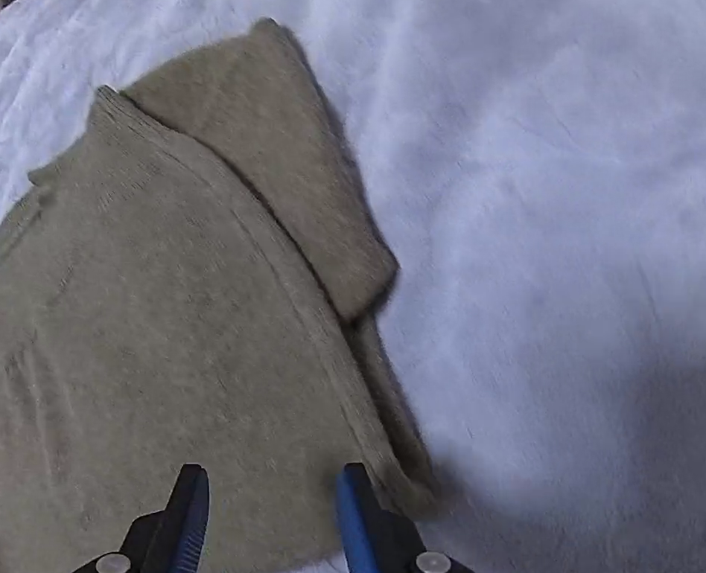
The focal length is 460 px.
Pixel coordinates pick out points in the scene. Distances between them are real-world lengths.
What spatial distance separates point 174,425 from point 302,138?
0.139m

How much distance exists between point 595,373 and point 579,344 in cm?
1.0

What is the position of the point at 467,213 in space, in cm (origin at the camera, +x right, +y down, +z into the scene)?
(3.8, -2.5, 14.8)

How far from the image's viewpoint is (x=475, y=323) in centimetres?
14.3

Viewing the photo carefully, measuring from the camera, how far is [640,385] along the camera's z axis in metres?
0.115

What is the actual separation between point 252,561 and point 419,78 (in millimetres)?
202

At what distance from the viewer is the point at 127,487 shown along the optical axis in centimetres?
19.9

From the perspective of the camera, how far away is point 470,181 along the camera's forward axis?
5.83 inches

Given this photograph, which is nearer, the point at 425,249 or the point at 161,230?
the point at 425,249

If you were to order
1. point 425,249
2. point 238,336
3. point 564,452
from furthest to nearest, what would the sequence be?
1. point 238,336
2. point 425,249
3. point 564,452

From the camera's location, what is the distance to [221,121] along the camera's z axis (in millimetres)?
205

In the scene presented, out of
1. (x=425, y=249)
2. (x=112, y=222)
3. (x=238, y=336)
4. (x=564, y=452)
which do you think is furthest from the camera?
(x=112, y=222)

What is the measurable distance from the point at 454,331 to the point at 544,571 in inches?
3.31

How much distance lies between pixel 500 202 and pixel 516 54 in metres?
0.056

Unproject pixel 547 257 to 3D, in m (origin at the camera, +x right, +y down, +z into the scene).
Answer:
(0.060, -0.011, 0.134)

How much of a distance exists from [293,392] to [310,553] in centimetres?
6.3

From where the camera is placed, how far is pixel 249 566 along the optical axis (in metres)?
0.162

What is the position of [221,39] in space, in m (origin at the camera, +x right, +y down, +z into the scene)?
(-0.062, -0.134, 0.212)

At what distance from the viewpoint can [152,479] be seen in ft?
0.635

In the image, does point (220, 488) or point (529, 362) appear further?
point (220, 488)

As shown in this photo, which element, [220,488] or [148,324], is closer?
[220,488]

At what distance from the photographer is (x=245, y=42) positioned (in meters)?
0.204

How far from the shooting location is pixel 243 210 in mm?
191
